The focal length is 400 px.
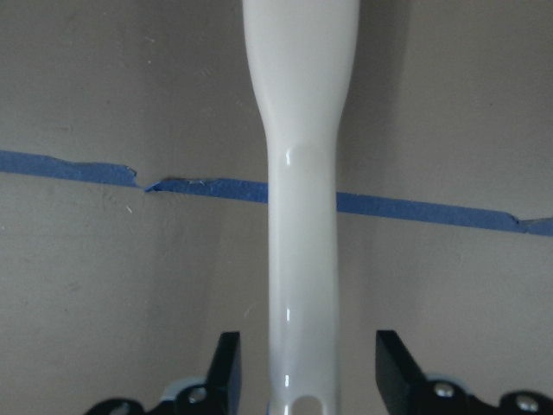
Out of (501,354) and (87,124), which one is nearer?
(87,124)

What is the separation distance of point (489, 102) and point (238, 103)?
11.8 cm

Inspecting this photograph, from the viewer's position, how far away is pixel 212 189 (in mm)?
192

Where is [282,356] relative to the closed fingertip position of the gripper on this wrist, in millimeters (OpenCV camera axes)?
(-11, -15, -41)

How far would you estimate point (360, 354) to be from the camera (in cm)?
21.8

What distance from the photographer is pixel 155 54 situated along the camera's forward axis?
176 mm

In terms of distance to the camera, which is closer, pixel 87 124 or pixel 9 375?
pixel 87 124

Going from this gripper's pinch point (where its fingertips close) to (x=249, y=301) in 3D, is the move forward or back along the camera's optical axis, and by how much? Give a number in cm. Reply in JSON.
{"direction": "forward", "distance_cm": 4.7}

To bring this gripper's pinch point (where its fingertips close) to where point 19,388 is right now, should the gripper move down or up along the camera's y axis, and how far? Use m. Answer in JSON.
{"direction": "down", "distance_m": 0.039}

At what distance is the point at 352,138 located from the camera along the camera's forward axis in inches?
7.44

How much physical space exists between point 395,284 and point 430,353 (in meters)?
0.05

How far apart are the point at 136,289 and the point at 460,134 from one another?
17.7cm

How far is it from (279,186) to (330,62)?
1.66 inches

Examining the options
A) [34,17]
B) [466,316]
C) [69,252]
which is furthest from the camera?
[466,316]

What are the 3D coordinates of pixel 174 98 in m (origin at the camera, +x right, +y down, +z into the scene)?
(-0.049, -0.048, 0.181)

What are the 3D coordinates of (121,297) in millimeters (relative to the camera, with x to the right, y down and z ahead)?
(-81, 47, 203)

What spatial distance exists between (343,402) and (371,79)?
174 mm

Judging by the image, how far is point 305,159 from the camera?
4.74 inches

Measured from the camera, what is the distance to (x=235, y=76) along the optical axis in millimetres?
180

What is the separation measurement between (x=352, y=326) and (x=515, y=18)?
16.7cm

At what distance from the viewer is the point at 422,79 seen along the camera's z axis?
0.18 m

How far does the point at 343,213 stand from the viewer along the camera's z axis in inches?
7.80

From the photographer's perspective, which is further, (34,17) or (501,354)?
(501,354)

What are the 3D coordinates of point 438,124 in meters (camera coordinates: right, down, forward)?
(0.074, -0.038, 0.190)

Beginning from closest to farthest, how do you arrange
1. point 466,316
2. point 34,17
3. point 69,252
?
point 34,17 → point 69,252 → point 466,316

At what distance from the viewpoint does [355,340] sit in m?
0.22

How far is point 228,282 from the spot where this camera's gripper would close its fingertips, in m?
0.06
